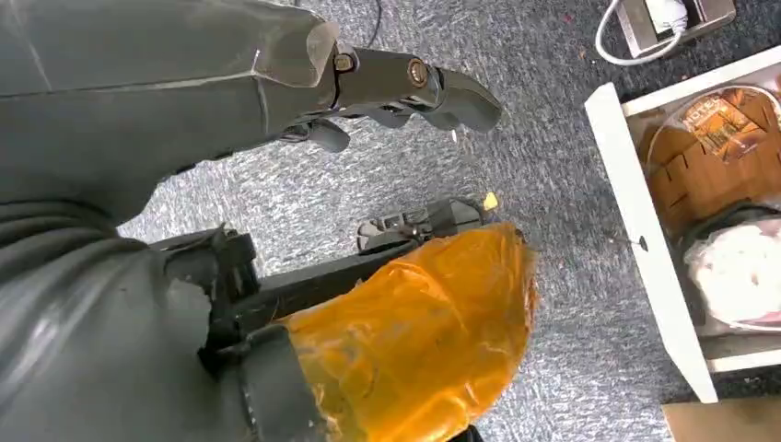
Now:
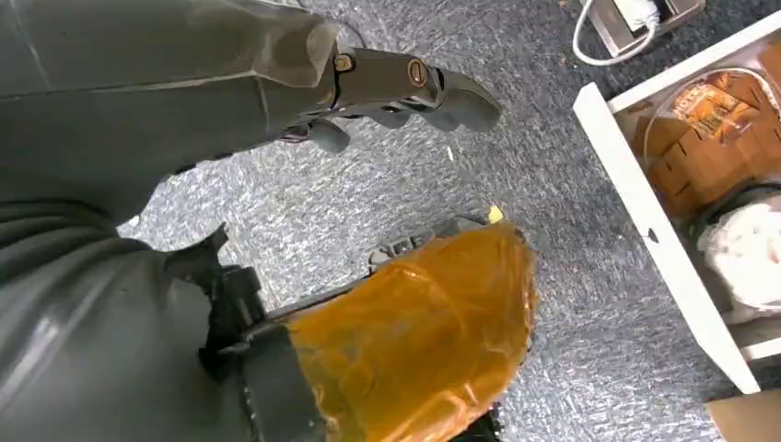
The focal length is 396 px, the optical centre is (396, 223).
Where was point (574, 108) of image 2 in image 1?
[585, 105]
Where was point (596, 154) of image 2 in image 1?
[599, 154]
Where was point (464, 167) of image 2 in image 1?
[466, 149]
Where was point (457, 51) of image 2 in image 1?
[475, 28]
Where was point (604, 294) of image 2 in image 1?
[585, 292]
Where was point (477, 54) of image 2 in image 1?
[496, 35]
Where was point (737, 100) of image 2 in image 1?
[747, 119]
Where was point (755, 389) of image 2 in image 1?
[713, 400]
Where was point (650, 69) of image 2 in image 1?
[668, 76]
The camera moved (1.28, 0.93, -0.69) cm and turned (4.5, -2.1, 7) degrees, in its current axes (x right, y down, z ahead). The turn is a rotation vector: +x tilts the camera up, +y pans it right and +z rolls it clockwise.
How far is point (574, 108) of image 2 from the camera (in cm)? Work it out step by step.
Match in image 1: (585, 105)
Lens distortion: small
Without the rotation = (585, 105) rotated by (-4.5, 2.1, -7) degrees = (585, 114)
Disparity in x = 585 - 574 = 11 px
Pixels from centre = 585 - 396 = 189 px
Depth = (focal length * move right - pixels from centre * move ahead) / disparity = (396 * 1.28 - 189 * (-0.69)) / 11 = (506.88 - (-130.41)) / 11 = 637.29 / 11 = 57.9 cm
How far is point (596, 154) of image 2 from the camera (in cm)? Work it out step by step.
Match in image 1: (599, 154)
Lens distortion: small
Without the rotation = (599, 154) rotated by (-4.5, 2.1, -7) degrees = (607, 159)
Disparity in x = 607 - 596 = 11 px
Pixels from centre = 607 - 396 = 211 px
Depth = (focal length * move right - pixels from centre * move ahead) / disparity = (396 * 1.28 - 211 * (-0.69)) / 11 = (506.88 - (-145.59)) / 11 = 652.47 / 11 = 59.3 cm
